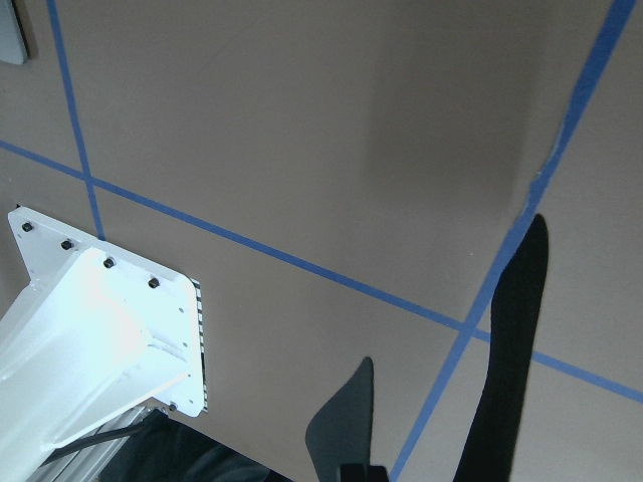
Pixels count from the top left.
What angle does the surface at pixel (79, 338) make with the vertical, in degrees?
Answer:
9
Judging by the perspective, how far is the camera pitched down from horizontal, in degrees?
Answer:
48
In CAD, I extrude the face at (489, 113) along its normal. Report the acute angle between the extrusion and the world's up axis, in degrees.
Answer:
0
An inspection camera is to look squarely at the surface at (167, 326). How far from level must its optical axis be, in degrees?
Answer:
86
